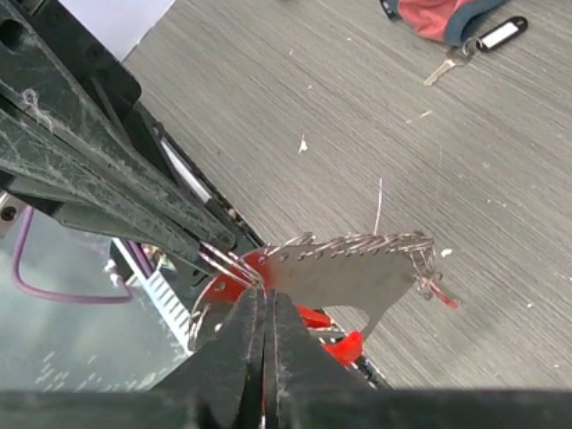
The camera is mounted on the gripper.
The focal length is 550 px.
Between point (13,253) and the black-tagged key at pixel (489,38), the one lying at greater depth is point (13,253).
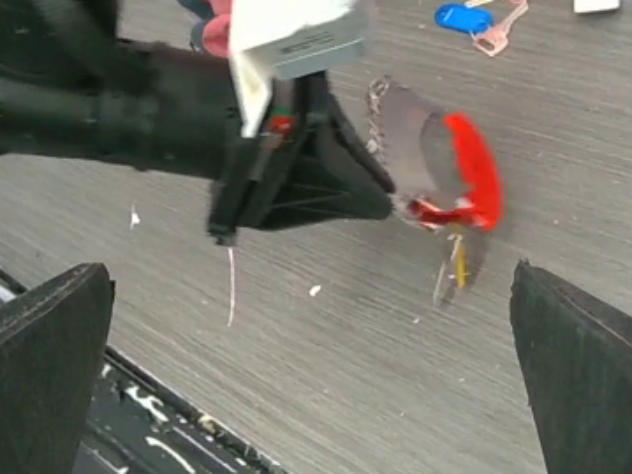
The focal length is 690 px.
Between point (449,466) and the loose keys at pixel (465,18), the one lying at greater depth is the loose keys at pixel (465,18).
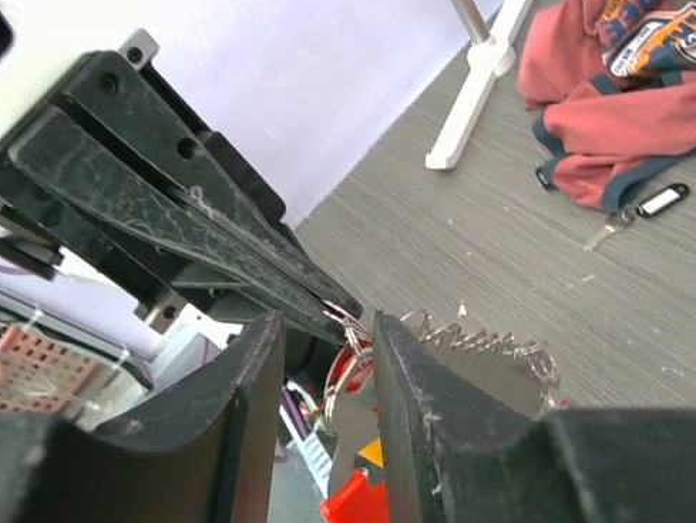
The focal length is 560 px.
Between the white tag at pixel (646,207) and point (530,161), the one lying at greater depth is point (530,161).
